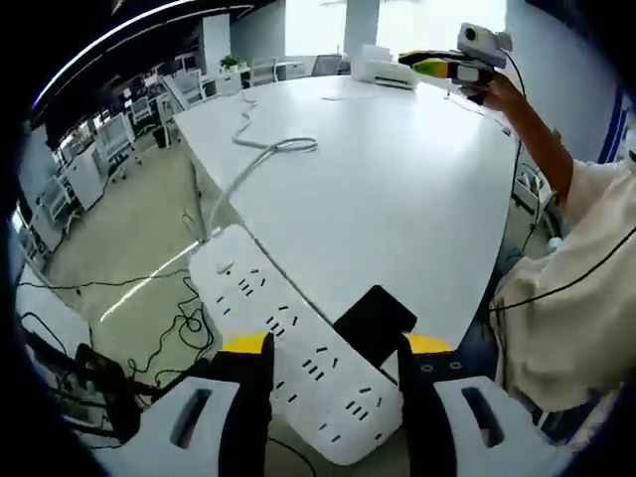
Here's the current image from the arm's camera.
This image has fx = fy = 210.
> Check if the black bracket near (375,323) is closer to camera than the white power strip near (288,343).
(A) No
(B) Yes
(A)
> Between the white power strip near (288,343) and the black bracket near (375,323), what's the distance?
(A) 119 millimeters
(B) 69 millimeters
(B)
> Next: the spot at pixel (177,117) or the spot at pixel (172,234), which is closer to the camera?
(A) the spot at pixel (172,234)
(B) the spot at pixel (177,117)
(B)
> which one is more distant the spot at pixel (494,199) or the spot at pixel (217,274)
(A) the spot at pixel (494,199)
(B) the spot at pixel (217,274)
(A)
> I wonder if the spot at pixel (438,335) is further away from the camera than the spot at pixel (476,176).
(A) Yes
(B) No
(B)
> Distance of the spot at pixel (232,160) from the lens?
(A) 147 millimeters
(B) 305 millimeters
(B)
